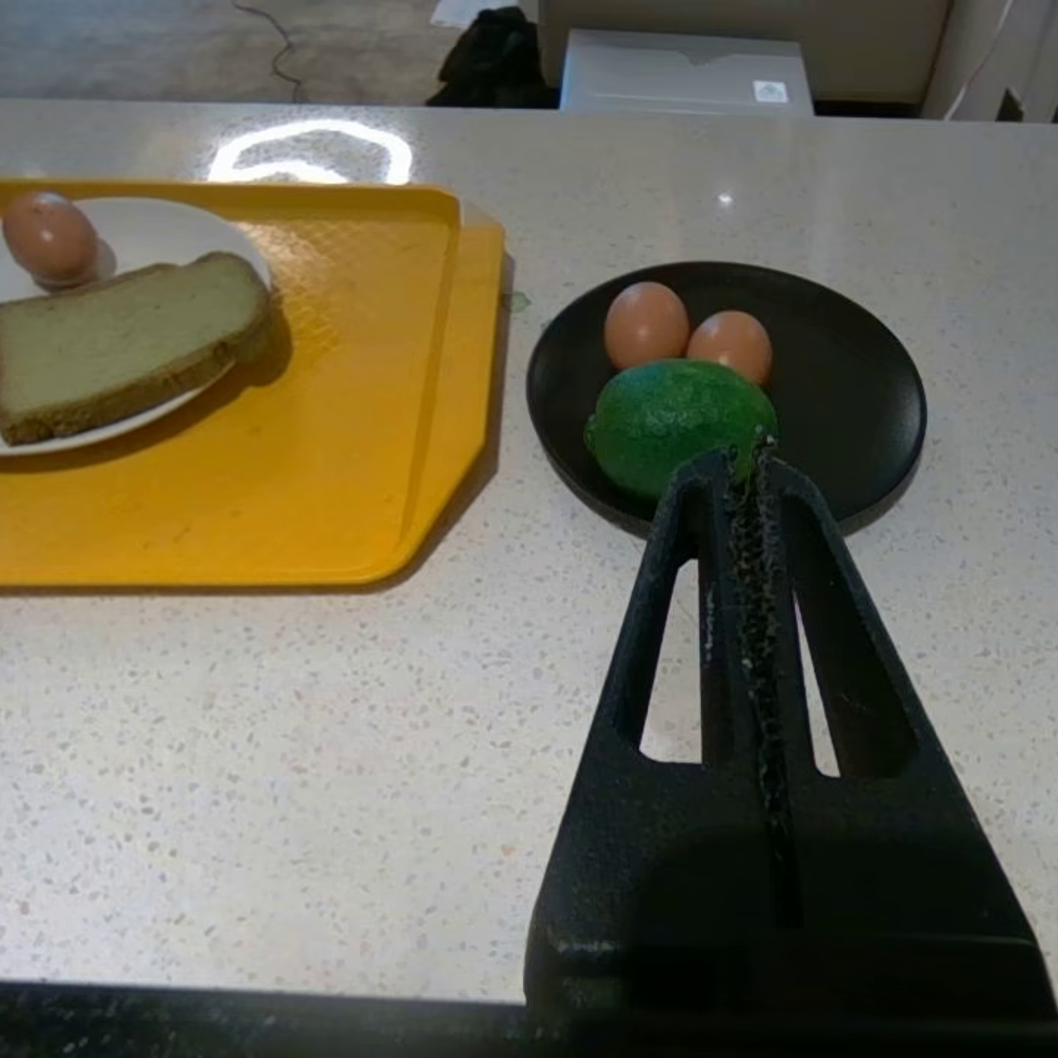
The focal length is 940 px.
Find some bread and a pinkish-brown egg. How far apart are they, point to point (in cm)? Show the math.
Bread: at (103, 347), depth ≈ 46.4 cm
Pinkish-brown egg: at (50, 237), depth ≈ 48.9 cm
Gap in the image plane ≈ 7.6 cm
Depth gap = 48.9 − 46.4 = 2.5 cm
Straight-line distance = √(gap in the image plane² + depth gap²) = √(7.6² + 2.5²) = 8.0 cm
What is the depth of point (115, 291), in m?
0.491
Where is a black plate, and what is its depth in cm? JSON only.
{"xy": [848, 384], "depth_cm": 49.8}
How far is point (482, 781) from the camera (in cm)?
36.5
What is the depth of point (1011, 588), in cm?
43.6
